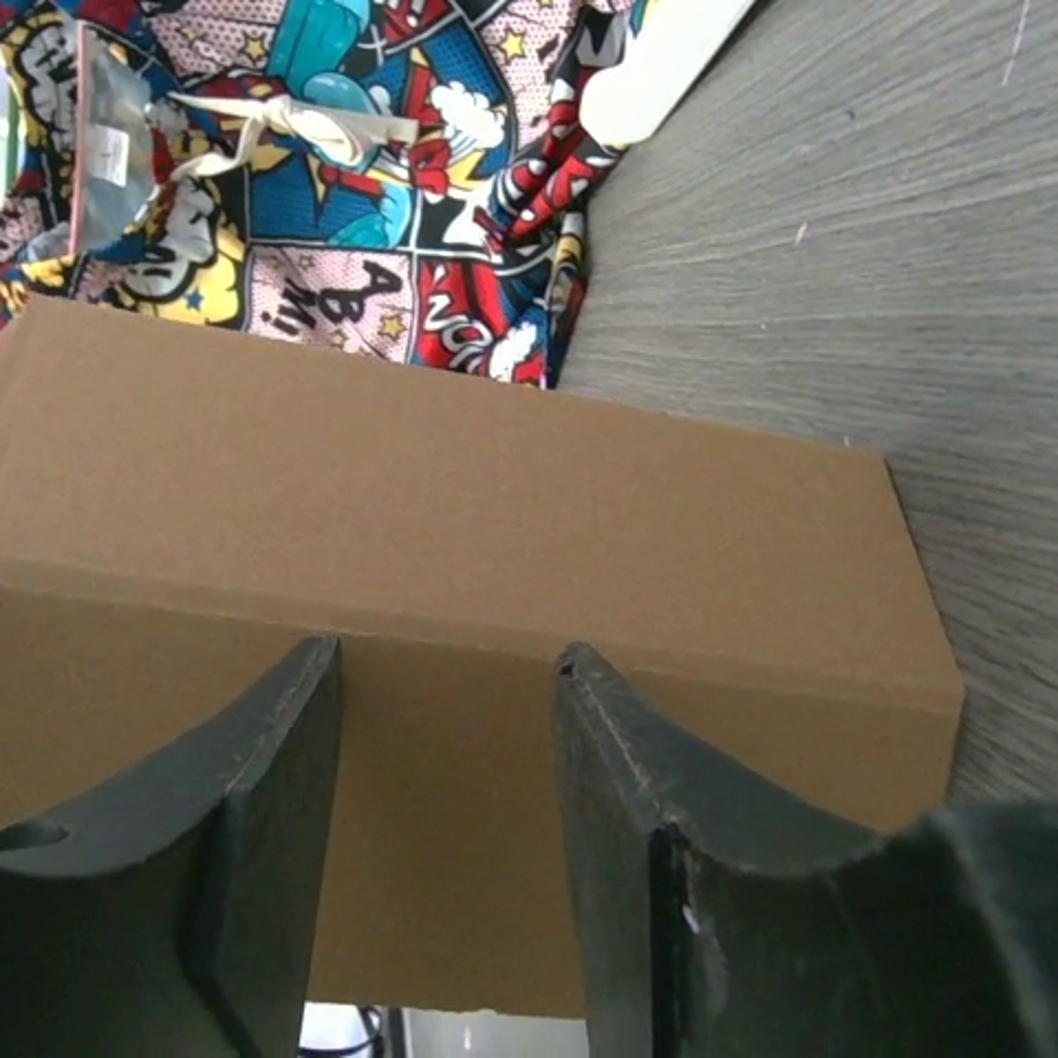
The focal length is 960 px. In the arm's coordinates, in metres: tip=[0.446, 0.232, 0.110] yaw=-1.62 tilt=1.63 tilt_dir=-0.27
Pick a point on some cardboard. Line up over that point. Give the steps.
Cardboard: pixel (177, 494)
Where the gripper would land: (440, 656)
Error right in the picture ~ 0.004 m
Error up in the picture ~ 0.021 m
Picture right, in the arm's axes = (cos(yaw), sin(yaw)) = (cos(-1.62), sin(-1.62)) = (-0.049, -0.999)
Picture up, in the arm's axes = (-sin(yaw), cos(yaw)) = (0.999, -0.049)
Move = error right * picture right + error up * picture up = 0.004 * (-0.049, -0.999) + 0.021 * (0.999, -0.049) = (0.021, -0.005) m
Target = tip + move = (0.446, 0.232) + (0.021, -0.005) = (0.467, 0.227) m
Distance to move = sqrt(0.021**2 + (-0.005)**2) = 0.022 m
Lined up before moving (within 0.02 m)? 0.022 >= 0.02, so no
